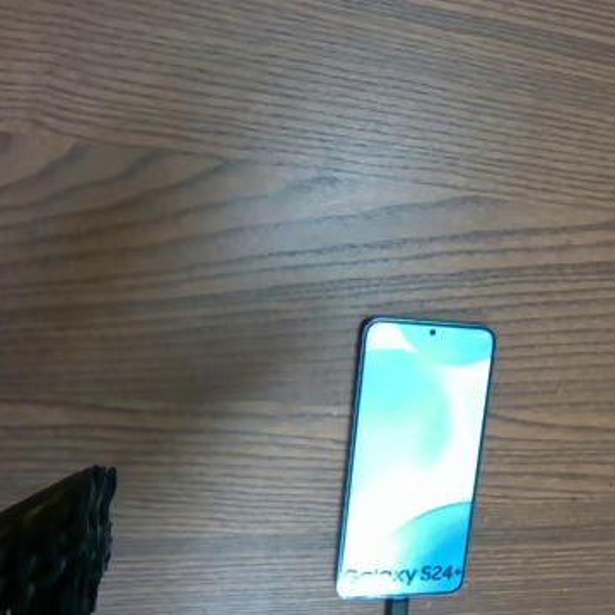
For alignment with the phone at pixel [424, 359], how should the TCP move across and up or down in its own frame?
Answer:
You'd move 0.025 meters to the right and 0.083 meters down.
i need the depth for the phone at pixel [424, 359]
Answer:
Estimated at 0.297 meters.
